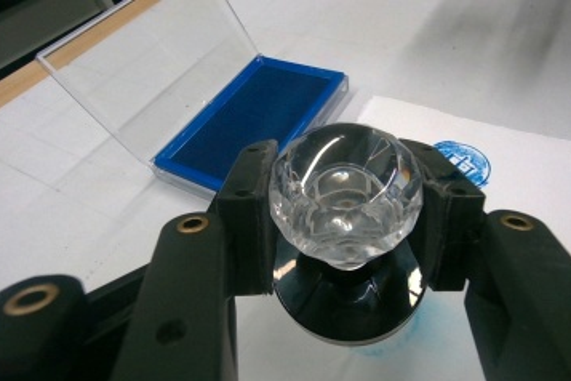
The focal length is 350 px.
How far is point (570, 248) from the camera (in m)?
0.181
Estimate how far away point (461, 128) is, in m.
0.241
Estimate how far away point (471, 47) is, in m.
0.297
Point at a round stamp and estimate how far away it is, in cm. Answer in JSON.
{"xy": [466, 156], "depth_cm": 22.7}
